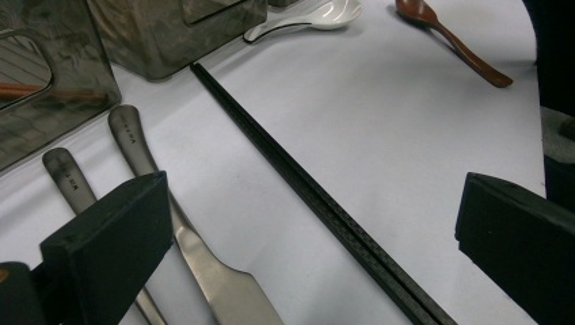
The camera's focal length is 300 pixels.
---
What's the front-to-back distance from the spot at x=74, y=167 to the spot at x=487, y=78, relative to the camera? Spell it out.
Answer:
Eleven centimetres.
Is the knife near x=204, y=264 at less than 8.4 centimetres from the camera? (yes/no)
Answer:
No.
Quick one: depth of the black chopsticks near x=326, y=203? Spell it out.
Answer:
Sixteen centimetres.
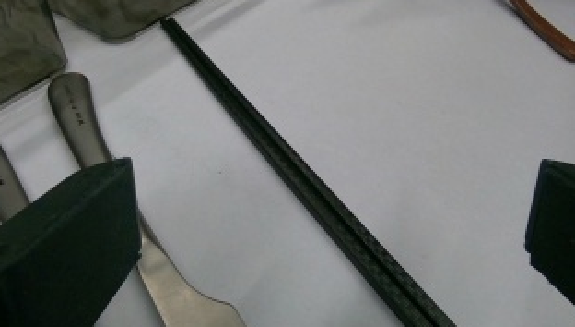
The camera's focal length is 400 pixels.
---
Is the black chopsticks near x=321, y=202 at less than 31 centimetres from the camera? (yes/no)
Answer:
Yes.
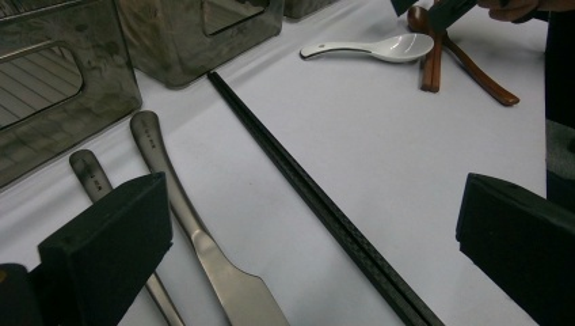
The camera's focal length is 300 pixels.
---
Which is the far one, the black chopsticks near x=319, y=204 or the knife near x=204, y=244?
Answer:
The black chopsticks.
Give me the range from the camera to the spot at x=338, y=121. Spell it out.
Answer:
Twenty-three centimetres.
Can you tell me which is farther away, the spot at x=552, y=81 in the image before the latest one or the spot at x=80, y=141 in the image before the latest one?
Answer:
The spot at x=552, y=81 in the image before the latest one.
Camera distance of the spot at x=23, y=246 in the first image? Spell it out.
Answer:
Thirteen centimetres.
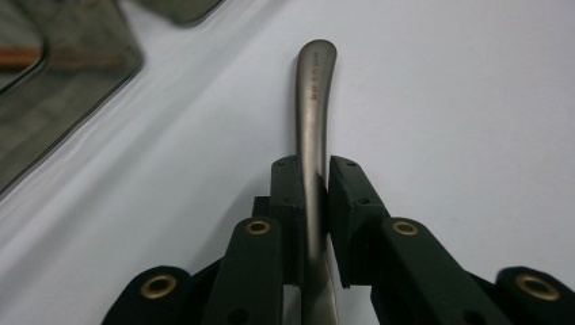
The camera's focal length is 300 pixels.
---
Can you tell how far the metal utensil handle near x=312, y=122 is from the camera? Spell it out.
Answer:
Eleven centimetres.
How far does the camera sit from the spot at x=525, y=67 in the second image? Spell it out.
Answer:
Twenty-five centimetres.
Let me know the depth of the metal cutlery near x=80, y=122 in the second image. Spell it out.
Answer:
Eighteen centimetres.
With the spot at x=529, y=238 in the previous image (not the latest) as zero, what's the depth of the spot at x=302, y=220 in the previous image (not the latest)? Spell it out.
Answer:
Ten centimetres.
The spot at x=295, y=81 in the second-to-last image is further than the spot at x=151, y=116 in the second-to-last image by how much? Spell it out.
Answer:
Six centimetres.
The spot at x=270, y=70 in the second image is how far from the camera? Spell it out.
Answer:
Twenty-two centimetres.
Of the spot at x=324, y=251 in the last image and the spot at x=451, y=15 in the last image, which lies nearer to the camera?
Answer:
The spot at x=324, y=251 in the last image.
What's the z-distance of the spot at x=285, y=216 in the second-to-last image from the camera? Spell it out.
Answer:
Seventeen centimetres.
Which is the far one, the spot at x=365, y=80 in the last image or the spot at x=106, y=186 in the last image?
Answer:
The spot at x=365, y=80 in the last image.
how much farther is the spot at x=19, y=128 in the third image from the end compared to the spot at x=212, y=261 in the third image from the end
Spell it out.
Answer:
Three centimetres.
